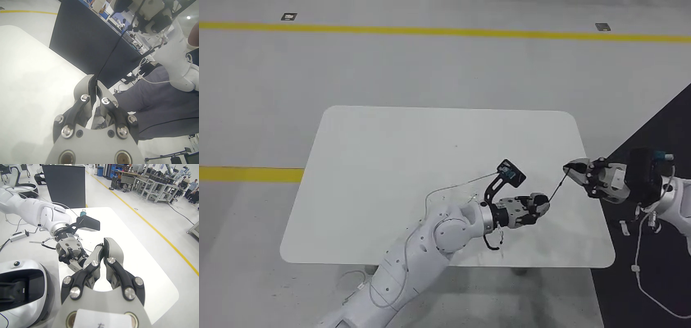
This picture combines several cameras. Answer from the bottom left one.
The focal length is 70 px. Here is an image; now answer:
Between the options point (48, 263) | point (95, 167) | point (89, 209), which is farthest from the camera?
point (95, 167)

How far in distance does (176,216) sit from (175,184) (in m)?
1.628

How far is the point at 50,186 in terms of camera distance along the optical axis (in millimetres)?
1338

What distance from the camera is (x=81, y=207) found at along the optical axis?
1981 millimetres

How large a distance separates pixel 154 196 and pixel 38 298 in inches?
203.58

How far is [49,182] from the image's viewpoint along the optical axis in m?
1.287

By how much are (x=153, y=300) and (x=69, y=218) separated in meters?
0.571

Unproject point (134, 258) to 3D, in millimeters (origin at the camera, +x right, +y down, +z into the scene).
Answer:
(227, 115, 502)

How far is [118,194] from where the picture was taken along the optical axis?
363.4 centimetres

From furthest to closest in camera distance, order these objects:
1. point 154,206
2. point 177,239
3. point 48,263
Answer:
1. point 154,206
2. point 177,239
3. point 48,263

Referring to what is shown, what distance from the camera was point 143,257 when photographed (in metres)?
0.515

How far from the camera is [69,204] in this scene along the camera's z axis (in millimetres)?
1779

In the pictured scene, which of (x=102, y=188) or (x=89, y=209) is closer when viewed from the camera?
(x=89, y=209)

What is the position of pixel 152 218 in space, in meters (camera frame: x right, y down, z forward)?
(1.787, -0.799, 2.491)

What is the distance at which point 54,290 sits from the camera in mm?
850

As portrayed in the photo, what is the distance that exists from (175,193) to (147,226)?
3.306 meters

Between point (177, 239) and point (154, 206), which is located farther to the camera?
point (154, 206)

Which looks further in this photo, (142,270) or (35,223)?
(142,270)

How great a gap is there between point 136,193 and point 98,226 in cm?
515.8

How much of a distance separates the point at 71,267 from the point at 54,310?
98.4cm

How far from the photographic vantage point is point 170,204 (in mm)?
3885

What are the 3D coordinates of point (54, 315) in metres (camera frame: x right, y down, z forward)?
(-0.514, 0.807, 0.704)

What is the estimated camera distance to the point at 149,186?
3.482 metres
